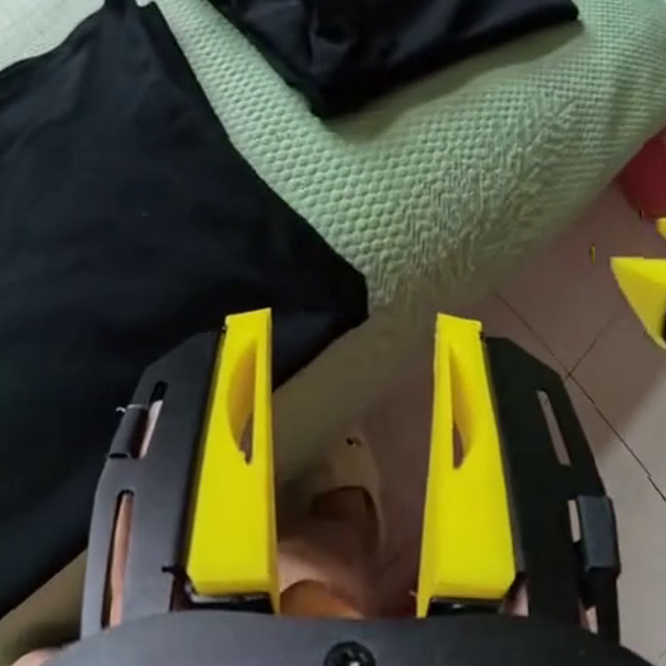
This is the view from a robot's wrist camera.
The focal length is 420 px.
Work out how far the spot at (407,644) is from the camera's viewpoint. Report lengths in mm. Format: JSON
=> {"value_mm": 47}
How much distance separates the camera from the spot at (15,477) (mm)? Format: JSON
=> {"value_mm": 229}
Quick check: how far is the spot at (365,309) from the spot at (345,283) (mm)? Format: JSON
=> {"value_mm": 22}
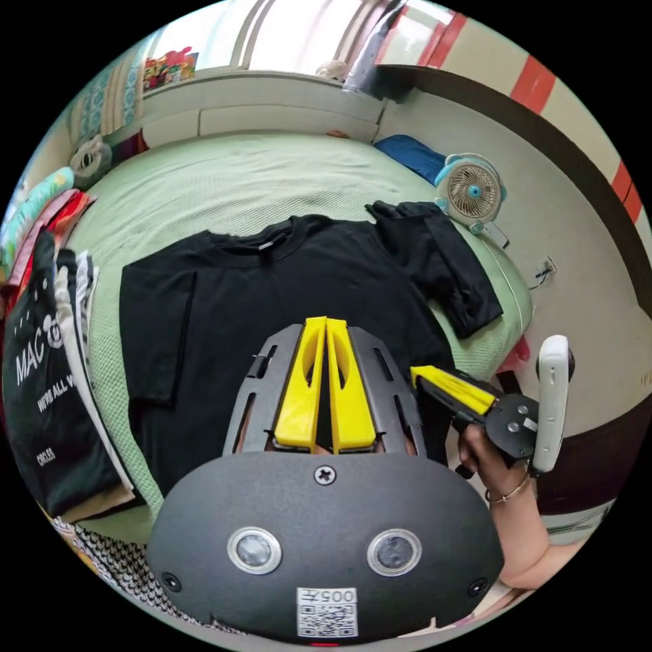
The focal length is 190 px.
Work out how far the spot at (375,324) is from the camera's viewpoint. Report lengths in mm. Format: JSON
=> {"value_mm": 323}
How much distance separates the camera from the spot at (225,178) (mm)? Format: JSON
=> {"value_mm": 448}
Quick check: how far is the spot at (225,178) from the spot at (293,335) (mm)? Format: JSON
=> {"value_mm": 691}
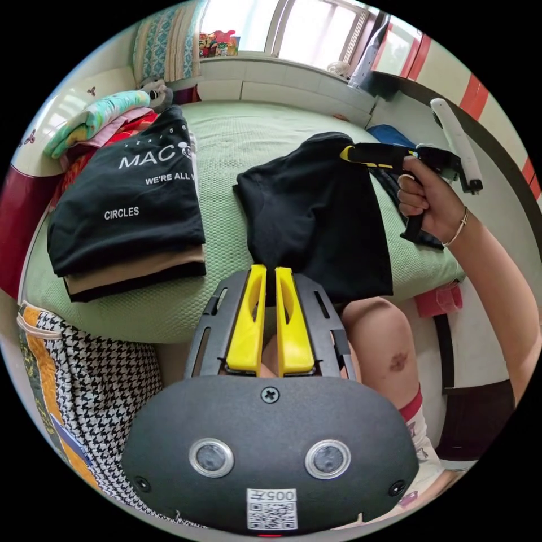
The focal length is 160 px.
Work out how far the spot at (386,189) is from the camera's viewpoint. Report lengths in mm. Format: JSON
=> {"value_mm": 509}
How much distance separates the camera from the spot at (186,244) (mm)? Format: JSON
=> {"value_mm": 252}
Quick check: how far is the spot at (392,208) from the spot at (205,250) (mm)? Format: JSON
=> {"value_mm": 665}
